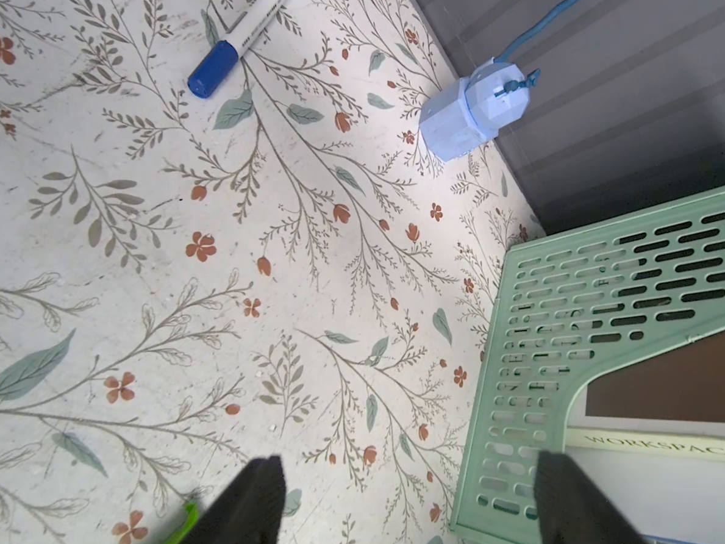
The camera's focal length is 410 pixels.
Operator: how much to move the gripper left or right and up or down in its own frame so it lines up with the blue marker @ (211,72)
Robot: To line the gripper up with the blue marker @ (211,72) in its own frame, it should move 12.1 centimeters to the left and 6.2 centimeters up.
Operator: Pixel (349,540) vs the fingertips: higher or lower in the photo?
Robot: In the photo, pixel (349,540) appears lower than the fingertips.
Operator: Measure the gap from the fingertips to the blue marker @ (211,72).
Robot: The gap between the jaw tips and the blue marker @ (211,72) is about 25.3 centimeters.
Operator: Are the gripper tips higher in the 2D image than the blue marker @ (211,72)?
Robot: No.
